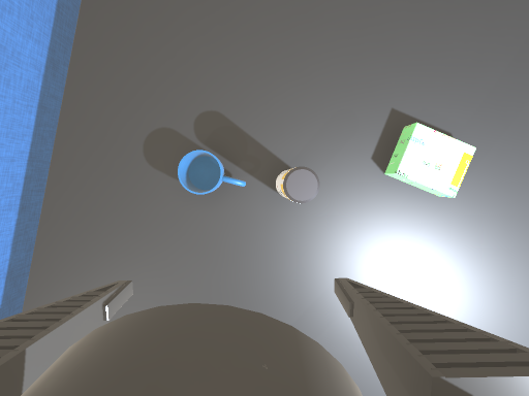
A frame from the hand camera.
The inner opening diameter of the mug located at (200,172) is 6.8 centimeters.
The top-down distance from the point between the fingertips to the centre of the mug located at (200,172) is 9.7 centimeters.
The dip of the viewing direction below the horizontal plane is 86 degrees.
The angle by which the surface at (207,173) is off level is 0 degrees.
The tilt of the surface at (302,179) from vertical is 90 degrees.
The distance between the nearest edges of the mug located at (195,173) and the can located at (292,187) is 5.5 centimeters.
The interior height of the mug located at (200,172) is 5.6 centimeters.
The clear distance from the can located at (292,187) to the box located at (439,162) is 15.9 centimeters.
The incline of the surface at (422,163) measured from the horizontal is 0 degrees.
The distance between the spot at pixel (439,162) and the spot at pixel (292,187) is 29.4 centimeters.
